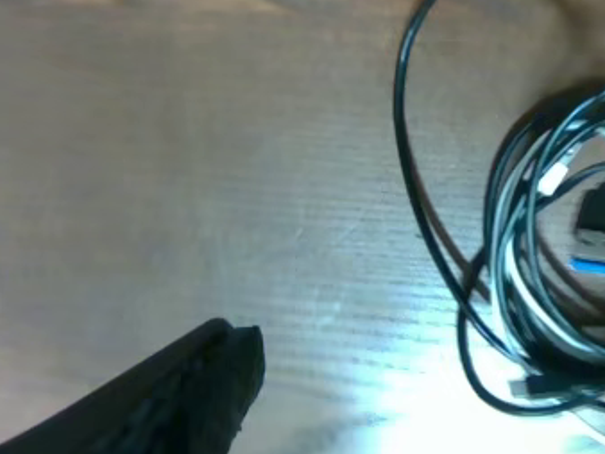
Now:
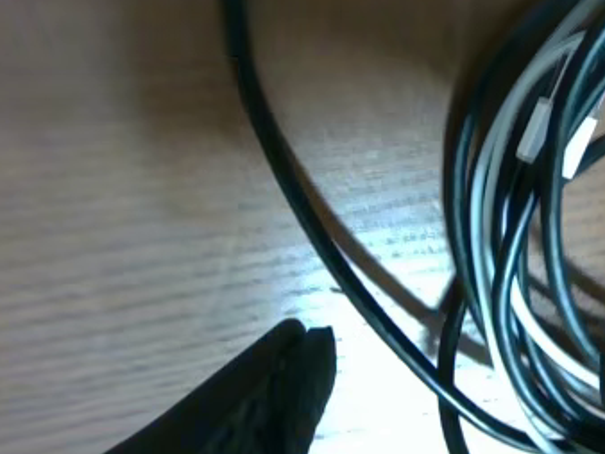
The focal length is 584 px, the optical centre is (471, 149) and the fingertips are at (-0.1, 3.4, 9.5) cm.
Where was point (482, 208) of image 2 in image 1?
[503, 208]
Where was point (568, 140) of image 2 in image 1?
[542, 174]
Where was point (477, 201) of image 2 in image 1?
[501, 203]
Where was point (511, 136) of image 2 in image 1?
[525, 169]
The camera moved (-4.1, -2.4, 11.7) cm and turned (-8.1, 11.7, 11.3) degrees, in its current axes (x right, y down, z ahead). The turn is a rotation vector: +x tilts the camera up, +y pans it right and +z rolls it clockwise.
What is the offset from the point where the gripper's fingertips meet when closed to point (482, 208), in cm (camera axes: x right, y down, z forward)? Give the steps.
Match in image 1: (503, 208)
Lens distortion: small
Without the rotation = (503, 208) rotated by (8.1, -11.7, -11.3) degrees = (387, 130)
Disparity in x = 387 − 482 = -95 px
Pixels from centre = 387 − 471 = -84 px
Depth = (focal length × move right − pixels from centre × move ahead) / disparity = (584 × (-4.1) − (-84) × 11.7) / (-95) = (-2394.4 − (-982.8)) / (-95) = -1411.6 / (-95) = 14.9 cm
Right of the camera = (x − centre x) × depth / focal length = (482 − 471) × 14.9 / 584 = 0.3 cm
Down from the camera = (y − centre y) × depth / focal length = (208 − 149) × 14.9 / 584 = 1.5 cm
From the fingertips = (right, down, depth) − fingertips = (0.3, 1.5, 14.9) − (-0.1, 3.4, 9.5) = (0.4, -1.9, 5.4) cm
Between the fingers? no
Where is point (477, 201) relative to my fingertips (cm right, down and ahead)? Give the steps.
Match in image 1: (501, 203)
Lens distortion: small
Without the rotation = (501, 203) rotated by (8.1, -11.7, -11.3) degrees = (384, 126)
Disparity in x = 384 − 477 = -93 px
Pixels from centre = 384 − 471 = -87 px
Depth = (focal length × move right − pixels from centre × move ahead) / disparity = (584 × (-4.1) − (-87) × 11.7) / (-93) = (-2394.4 − (-1017.9)) / (-93) = -1376.5 / (-93) = 14.8 cm
Right of the camera = (x − centre x) × depth / focal length = (477 − 471) × 14.8 / 584 = 0.2 cm
Down from the camera = (y − centre y) × depth / focal length = (201 − 149) × 14.8 / 584 = 1.3 cm
From the fingertips = (right, down, depth) − fingertips = (0.2, 1.3, 14.8) − (-0.1, 3.4, 9.5) = (0.3, -2.1, 5.3) cm
Between the fingers? no
